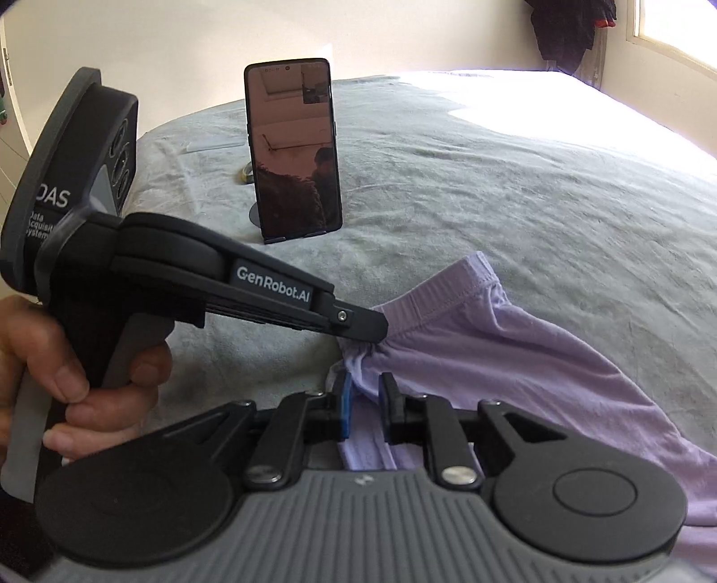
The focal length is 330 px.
What depth would a depth sensor at the camera report for the black phone at <294, 152>?
265 mm.
Please tell me the depth of the grey bed cover at <515, 197> as seen from the camera.
322 mm.
Distance of pixel <479, 23> relative to the black phone at <294, 152>?
1990 mm.
Tell me how far into the scene pixel <567, 188> sits, measured from the camera.
336 mm.
Need depth of pixel <440, 17> from the camera.
1270 mm.
Is pixel <479, 23> in front of pixel <248, 77>, as seen from the camera?
Nope.
Say the depth of pixel <93, 422>.
93 mm.
